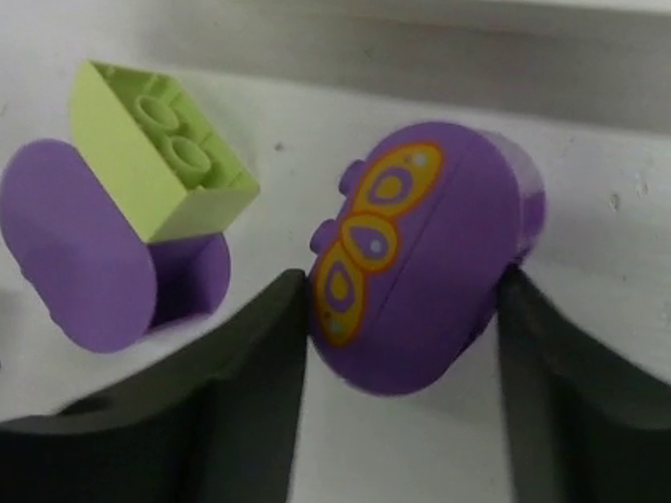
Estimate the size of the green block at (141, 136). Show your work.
Physical span ≈ 5.6 cm
Edge pixels: (85, 63), (216, 232)
Apparent span = √((216 - 85)² + (232 - 63)²) = 214 px
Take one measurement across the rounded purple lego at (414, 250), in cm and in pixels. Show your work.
Physical span ≈ 5.8 cm
Edge pixels: (341, 375), (483, 133)
Apparent span = √((483 - 341)² + (375 - 133)²) = 281 px
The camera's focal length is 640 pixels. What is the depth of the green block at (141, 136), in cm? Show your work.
Distance = focal length × physical span / apparent span = 640 × 5.6 / 214 = 16.7 cm
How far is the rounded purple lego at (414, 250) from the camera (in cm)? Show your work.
Distance = focal length × physical span / apparent span = 640 × 5.8 / 281 = 13.2 cm
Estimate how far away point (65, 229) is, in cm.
16.7
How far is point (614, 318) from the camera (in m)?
0.153
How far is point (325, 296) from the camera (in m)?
0.134
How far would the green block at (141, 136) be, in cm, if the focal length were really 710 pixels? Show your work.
Distance = focal length × physical span / apparent span = 710 × 5.6 / 214 = 18.6 cm
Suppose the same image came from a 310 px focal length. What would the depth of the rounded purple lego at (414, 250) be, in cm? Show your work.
Distance = focal length × physical span / apparent span = 310 × 5.8 / 281 = 6.4 cm
